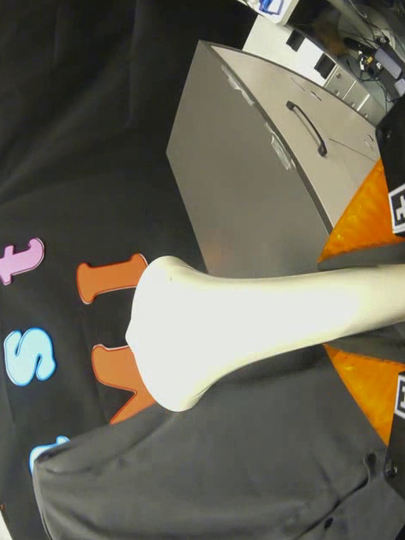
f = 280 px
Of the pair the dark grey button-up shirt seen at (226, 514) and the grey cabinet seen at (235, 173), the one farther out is the grey cabinet.
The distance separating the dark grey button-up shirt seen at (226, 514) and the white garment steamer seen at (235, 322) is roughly 23.4 centimetres.
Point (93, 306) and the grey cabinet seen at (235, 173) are 89.2 centimetres apart.
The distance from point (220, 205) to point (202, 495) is 43.6 centimetres.
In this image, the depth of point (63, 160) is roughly 119.1 centimetres.
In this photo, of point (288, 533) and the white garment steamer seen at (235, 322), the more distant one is point (288, 533).
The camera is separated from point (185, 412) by 24.3 centimetres.
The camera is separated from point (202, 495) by 21.1 centimetres.
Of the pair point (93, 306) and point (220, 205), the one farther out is point (93, 306).
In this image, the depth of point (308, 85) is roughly 51.4 centimetres.
